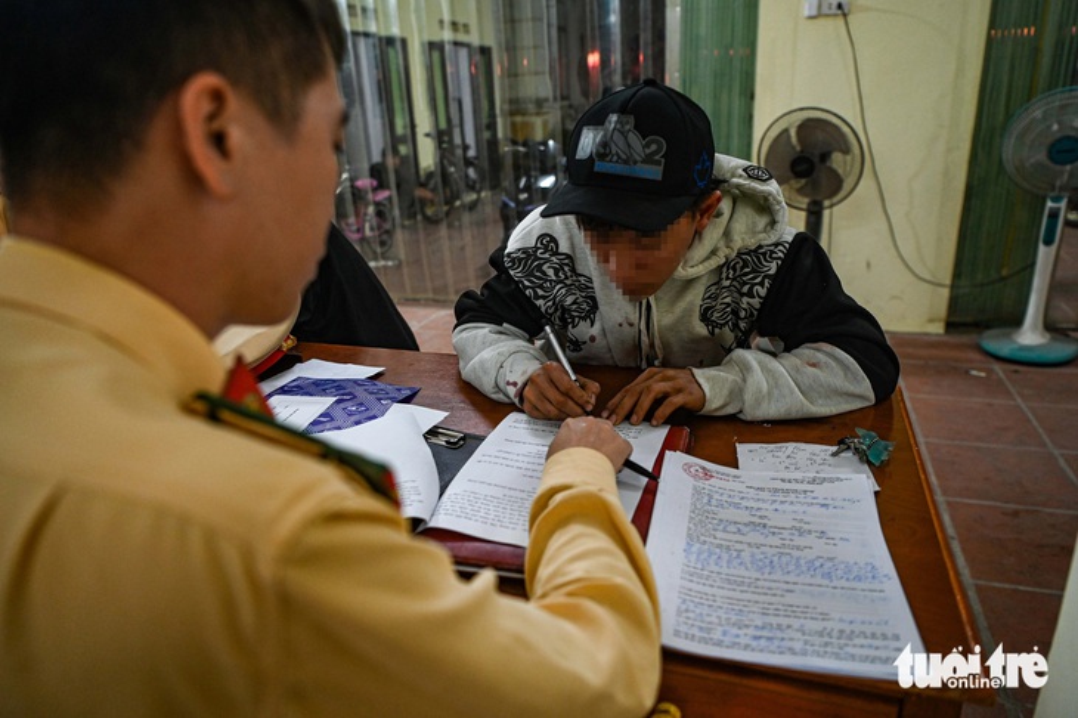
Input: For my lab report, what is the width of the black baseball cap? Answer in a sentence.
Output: To fit around the black baseball cap, the fingers should spread 15.4 cm.
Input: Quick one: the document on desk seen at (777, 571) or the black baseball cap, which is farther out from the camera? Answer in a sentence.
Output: Of the black baseball cap and the document on desk seen at (777, 571), the camera is farther from the black baseball cap.
